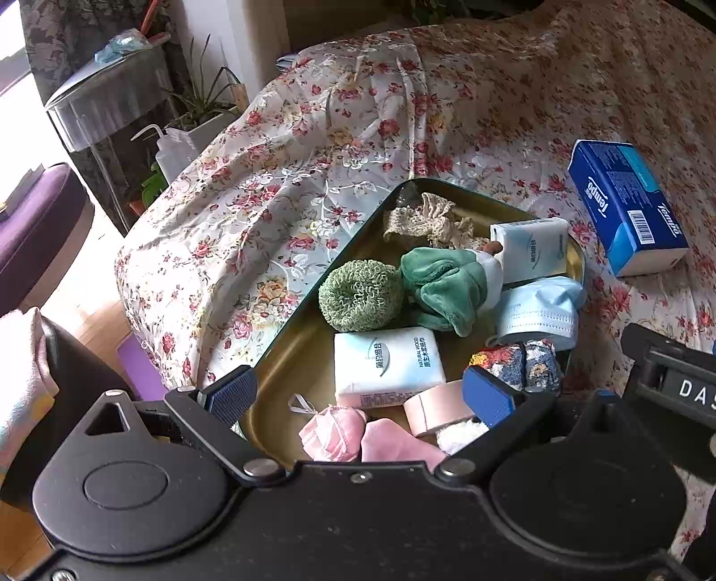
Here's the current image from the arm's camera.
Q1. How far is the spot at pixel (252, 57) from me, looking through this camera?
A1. about 41.9 cm

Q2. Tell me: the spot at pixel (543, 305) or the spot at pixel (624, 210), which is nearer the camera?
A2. the spot at pixel (543, 305)

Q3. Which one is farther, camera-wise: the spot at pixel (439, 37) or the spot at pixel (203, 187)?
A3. the spot at pixel (439, 37)

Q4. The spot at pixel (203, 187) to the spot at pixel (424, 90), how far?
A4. about 30.0 cm

